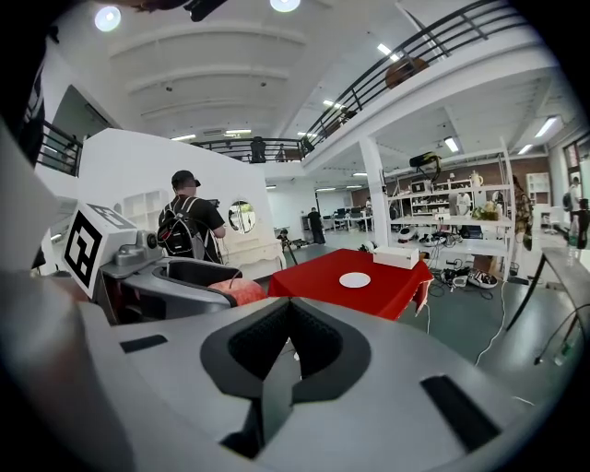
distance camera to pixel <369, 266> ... 78 centimeters
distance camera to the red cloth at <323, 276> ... 80 centimeters
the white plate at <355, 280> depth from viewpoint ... 66 centimeters
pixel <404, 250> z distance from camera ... 70 centimeters
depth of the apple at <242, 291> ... 13 centimeters
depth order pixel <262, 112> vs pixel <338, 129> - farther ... Pixel <262, 112>
